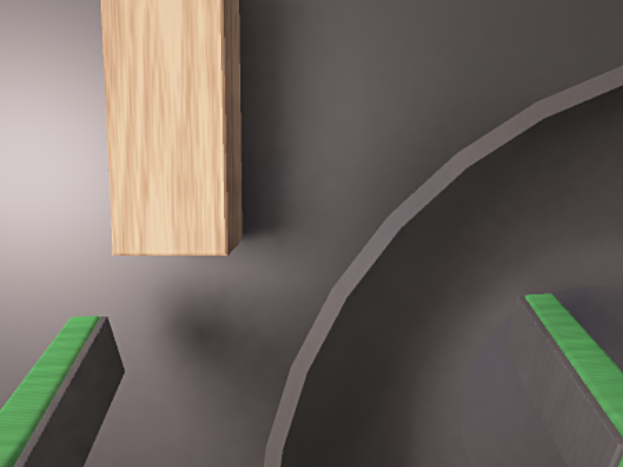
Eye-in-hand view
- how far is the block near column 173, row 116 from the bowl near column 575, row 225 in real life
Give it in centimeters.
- ~10.4 centimeters
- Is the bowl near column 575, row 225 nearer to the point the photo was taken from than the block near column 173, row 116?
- No
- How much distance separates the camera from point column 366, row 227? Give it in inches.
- It's 5.1 inches away.
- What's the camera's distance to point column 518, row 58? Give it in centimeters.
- Roughly 12.4 centimeters from the viewpoint.
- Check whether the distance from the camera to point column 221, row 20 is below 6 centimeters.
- No
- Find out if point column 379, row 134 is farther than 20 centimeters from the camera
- No
